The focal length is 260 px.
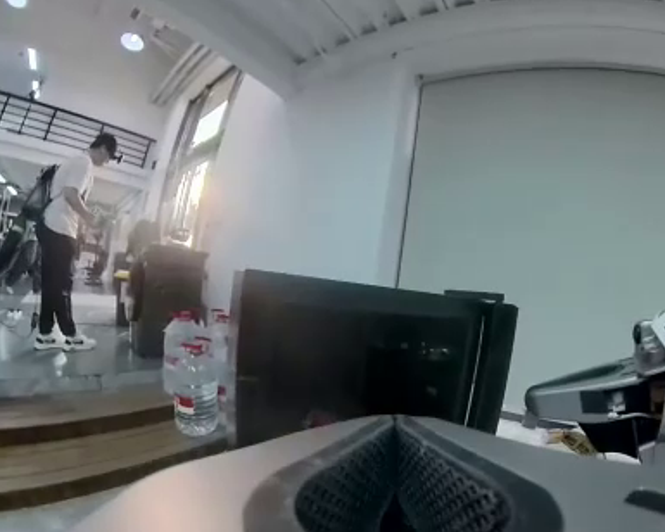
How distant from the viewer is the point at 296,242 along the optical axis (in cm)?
204.3

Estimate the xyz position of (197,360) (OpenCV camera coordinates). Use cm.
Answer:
(-80.2, 52.6, 144.7)

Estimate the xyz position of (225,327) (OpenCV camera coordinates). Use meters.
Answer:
(-0.782, 0.427, 1.862)

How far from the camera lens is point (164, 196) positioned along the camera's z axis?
19.067 feet

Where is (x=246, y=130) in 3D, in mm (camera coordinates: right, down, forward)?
(-1035, -1558, 2926)

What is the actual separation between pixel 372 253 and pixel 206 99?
6375 millimetres

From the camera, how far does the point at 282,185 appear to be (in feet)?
7.466

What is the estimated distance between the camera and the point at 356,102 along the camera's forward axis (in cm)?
187.5

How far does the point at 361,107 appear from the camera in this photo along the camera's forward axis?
182.8cm

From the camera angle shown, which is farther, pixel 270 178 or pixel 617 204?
pixel 270 178

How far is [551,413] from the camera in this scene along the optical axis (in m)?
0.136

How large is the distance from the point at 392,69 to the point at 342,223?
124.8 cm

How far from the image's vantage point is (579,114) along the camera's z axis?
3.437ft

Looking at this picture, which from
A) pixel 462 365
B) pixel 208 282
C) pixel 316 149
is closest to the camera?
pixel 462 365

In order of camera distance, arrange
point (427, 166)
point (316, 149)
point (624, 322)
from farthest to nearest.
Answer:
point (316, 149)
point (427, 166)
point (624, 322)

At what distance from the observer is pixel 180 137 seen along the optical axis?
19.822 ft

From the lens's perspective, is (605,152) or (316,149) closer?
(605,152)

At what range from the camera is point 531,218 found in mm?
1206

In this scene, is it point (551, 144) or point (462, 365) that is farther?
point (551, 144)

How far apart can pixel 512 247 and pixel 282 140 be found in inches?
84.79

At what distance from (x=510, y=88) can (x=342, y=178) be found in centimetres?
133.5

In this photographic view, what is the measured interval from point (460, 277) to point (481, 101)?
4.138ft

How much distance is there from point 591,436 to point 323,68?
2.766 metres
